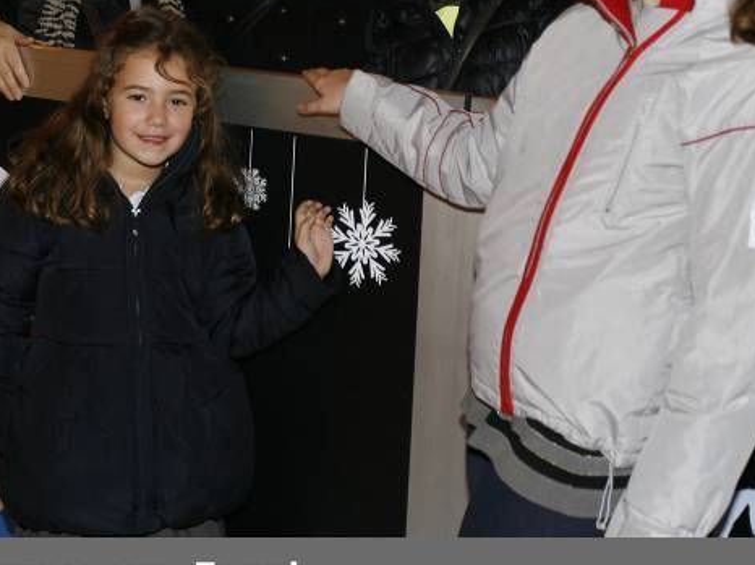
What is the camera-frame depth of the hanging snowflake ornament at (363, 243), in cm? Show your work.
Edges: (364, 200), (364, 285)
Actual span across the view ~ 17.5 cm
Span in pixels = 285 - 200 = 85 px
Focal length ~ 1560 px
Depth = focal length * actual span / span in pixels = 1560 * 17.5 / 85 = 321.2 cm
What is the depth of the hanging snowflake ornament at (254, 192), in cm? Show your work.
Edges: (253, 167), (255, 211)
Actual span across the view ~ 9.4 cm
Span in pixels = sqrt((255 - 253)**2 + (211 - 167)**2) = 44 px
Depth = focal length * actual span / span in pixels = 1560 * 9.4 / 44 = 333.3 cm
